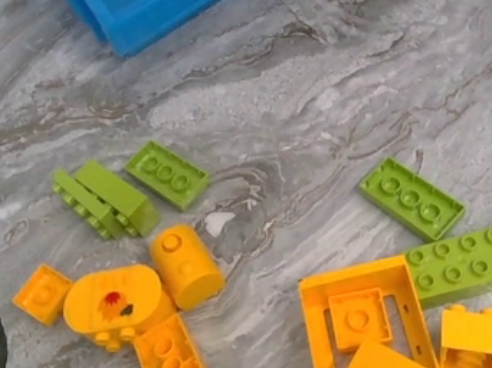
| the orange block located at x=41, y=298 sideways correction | left: 0.154 m |
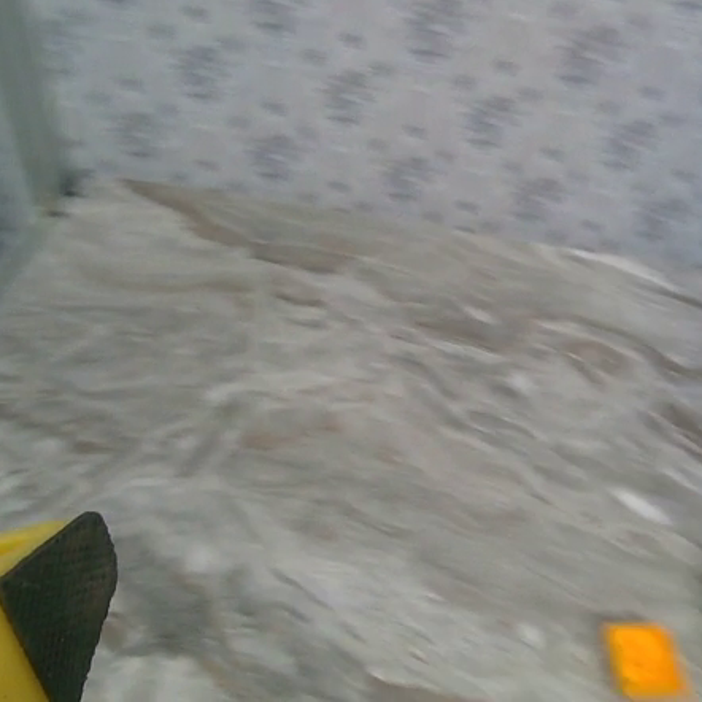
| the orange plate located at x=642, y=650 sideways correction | right: 0.120 m |
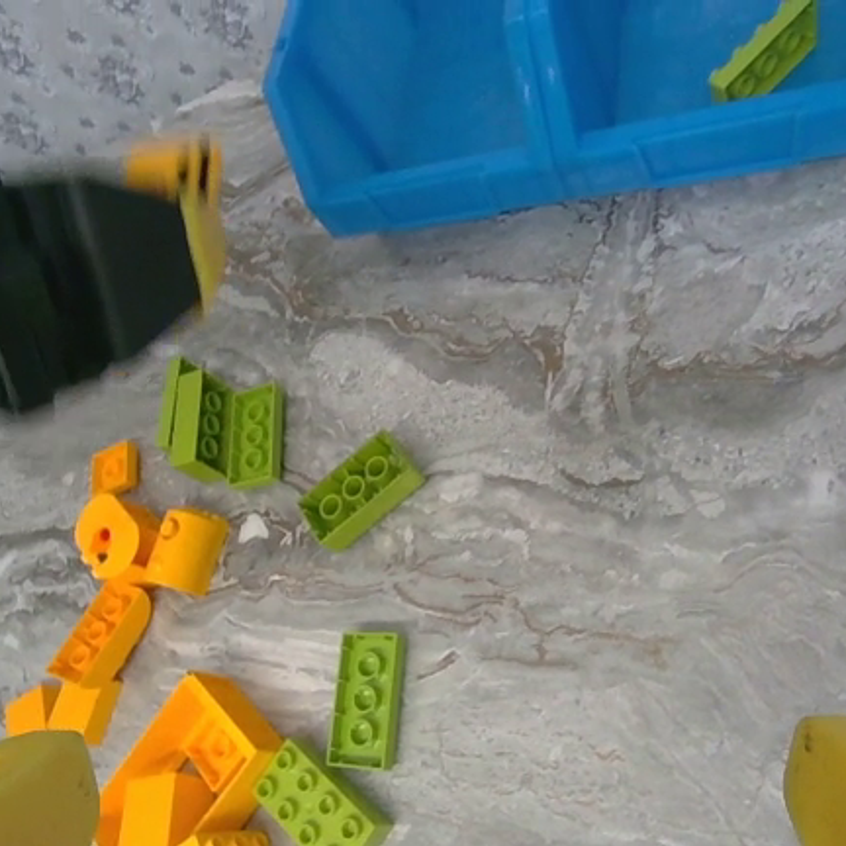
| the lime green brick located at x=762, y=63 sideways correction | right: 0.171 m |
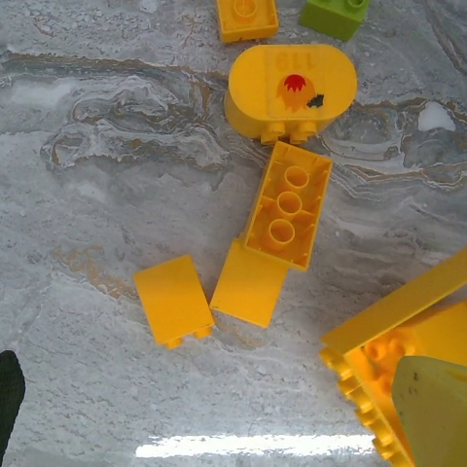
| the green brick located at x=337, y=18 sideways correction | right: 0.073 m |
